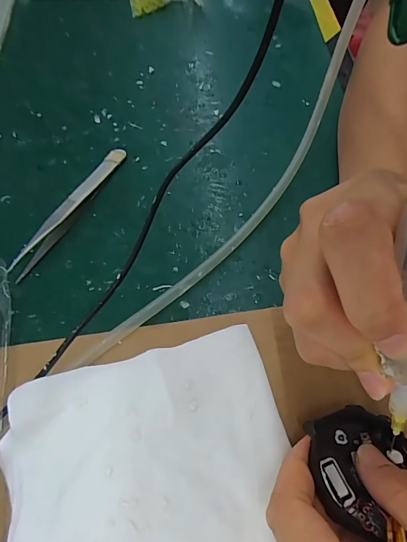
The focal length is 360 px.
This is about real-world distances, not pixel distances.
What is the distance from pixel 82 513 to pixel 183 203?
0.181 meters

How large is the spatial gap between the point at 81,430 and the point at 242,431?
0.072 metres

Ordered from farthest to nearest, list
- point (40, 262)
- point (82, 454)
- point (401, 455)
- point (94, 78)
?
1. point (94, 78)
2. point (40, 262)
3. point (82, 454)
4. point (401, 455)

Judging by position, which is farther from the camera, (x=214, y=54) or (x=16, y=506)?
(x=214, y=54)

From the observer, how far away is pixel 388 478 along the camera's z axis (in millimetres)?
116

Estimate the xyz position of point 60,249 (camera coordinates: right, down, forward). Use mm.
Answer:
(-85, -11, 234)

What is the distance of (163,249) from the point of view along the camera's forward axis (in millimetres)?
228

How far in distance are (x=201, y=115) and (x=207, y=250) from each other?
5.05 inches

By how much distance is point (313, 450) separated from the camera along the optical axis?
13.9cm

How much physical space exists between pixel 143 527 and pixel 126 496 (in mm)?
14

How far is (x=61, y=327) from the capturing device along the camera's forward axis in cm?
20.5

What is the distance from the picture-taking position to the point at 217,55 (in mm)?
342

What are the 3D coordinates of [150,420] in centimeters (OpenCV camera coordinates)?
(-2.4, 7.1, 16.5)

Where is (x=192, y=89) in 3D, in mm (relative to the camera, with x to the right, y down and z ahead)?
(-6, -145, 314)

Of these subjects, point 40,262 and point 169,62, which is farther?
point 169,62

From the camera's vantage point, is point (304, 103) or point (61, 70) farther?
point (61, 70)

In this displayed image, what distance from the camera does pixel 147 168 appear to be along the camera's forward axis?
0.267 metres

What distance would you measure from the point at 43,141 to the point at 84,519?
0.249m

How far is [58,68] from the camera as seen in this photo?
0.333 meters

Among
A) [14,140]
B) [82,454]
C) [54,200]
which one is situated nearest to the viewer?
[82,454]

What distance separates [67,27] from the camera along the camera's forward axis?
368 mm

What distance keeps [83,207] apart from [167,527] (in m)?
0.190

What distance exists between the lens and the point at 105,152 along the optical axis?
0.276 m
